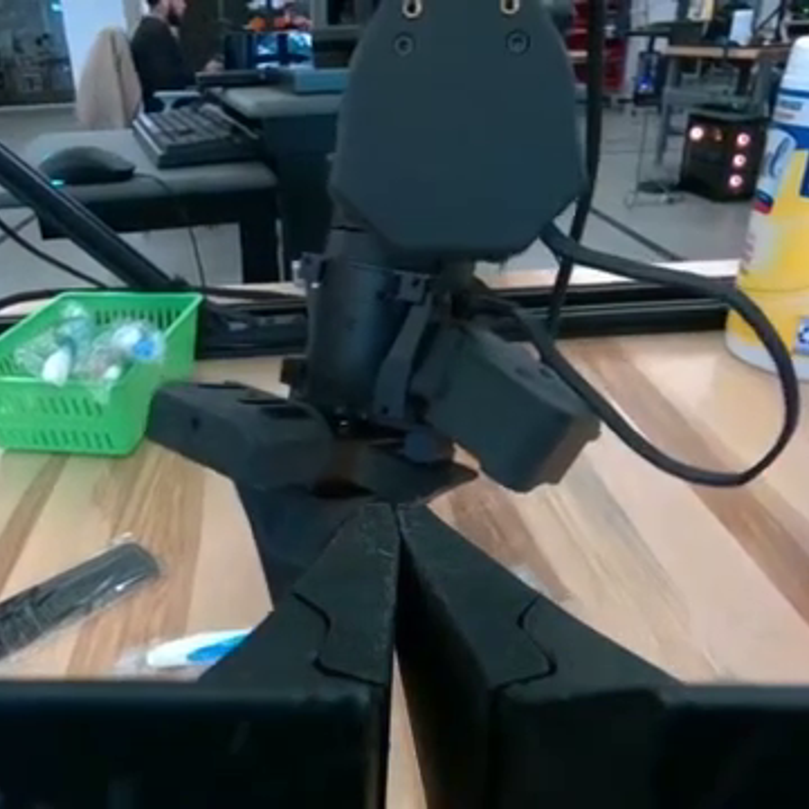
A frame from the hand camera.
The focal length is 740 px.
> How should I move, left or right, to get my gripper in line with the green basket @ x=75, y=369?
Left.
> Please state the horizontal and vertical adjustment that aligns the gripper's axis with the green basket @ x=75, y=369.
0.153 m left and 0.070 m down.
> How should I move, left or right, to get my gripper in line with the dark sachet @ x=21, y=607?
Left.
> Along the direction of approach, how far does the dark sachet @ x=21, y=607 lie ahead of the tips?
0.183 m.
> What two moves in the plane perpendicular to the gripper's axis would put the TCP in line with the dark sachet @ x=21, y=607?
0.149 m left and 0.146 m down.
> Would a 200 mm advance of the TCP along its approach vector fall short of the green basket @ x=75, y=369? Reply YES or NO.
YES.
